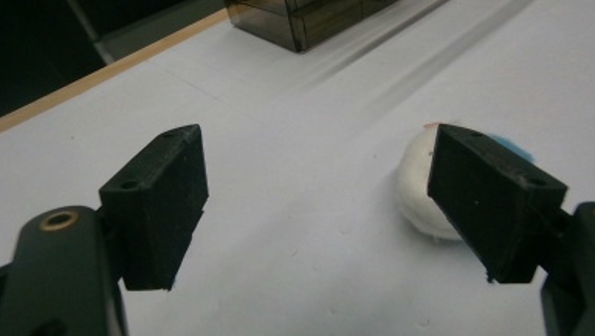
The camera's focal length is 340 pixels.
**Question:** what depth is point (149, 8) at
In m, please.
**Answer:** Roughly 1.53 meters

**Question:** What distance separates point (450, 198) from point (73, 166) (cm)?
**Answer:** Roughly 27 centimeters

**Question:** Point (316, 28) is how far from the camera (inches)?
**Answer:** Roughly 12 inches

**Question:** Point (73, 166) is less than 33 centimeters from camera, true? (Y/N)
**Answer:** Y

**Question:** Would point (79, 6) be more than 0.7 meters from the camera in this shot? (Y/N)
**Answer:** Y

